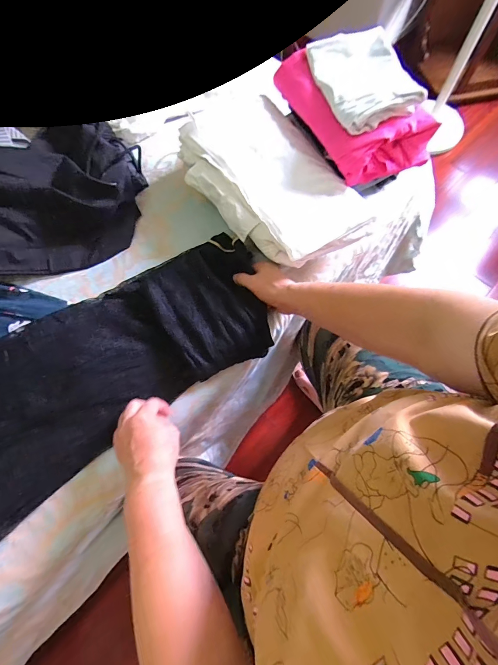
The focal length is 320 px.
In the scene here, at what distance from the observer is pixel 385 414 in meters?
0.289

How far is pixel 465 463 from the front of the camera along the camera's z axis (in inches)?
8.12

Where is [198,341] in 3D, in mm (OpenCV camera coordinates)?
(-81, 15, 517)

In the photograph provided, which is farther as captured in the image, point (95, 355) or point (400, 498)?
point (95, 355)

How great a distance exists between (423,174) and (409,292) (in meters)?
0.524

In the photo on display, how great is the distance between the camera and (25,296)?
0.574 metres

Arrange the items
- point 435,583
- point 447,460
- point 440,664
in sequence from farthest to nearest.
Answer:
point 447,460, point 435,583, point 440,664

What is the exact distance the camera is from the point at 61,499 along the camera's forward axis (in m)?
0.472

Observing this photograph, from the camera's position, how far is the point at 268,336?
1.787 feet

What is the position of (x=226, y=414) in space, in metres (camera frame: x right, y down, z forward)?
(-0.048, 0.170, 0.678)

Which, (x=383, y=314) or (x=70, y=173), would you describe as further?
(x=70, y=173)

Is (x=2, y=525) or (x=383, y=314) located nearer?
(x=383, y=314)

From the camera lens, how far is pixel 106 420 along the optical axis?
50.6 cm

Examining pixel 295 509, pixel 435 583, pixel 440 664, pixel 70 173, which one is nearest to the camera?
pixel 440 664

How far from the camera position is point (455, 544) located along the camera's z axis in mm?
182

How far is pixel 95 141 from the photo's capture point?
588mm

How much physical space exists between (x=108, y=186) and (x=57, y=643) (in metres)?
1.302

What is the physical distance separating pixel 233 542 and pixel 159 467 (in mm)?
165

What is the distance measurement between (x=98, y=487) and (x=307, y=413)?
71.3 centimetres

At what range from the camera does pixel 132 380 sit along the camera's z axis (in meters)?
0.518

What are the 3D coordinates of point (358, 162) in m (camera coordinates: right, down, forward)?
(0.179, -0.278, 0.531)

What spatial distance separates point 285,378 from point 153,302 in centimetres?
39.3

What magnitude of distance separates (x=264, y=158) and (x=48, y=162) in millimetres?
385
